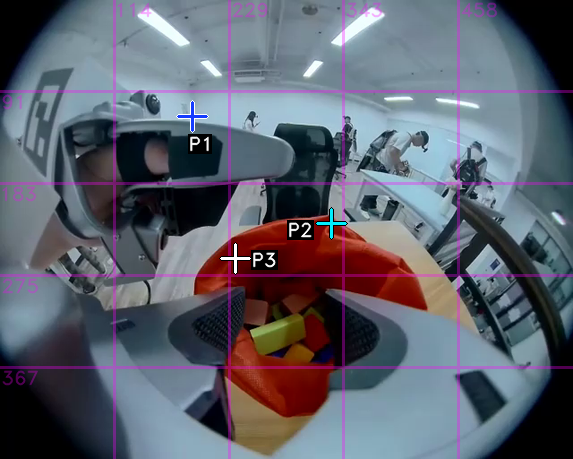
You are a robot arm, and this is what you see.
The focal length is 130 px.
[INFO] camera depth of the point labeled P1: 3.78 meters
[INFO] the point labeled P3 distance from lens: 0.13 meters
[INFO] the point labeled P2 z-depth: 0.15 meters
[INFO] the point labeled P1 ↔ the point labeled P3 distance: 6.53 meters
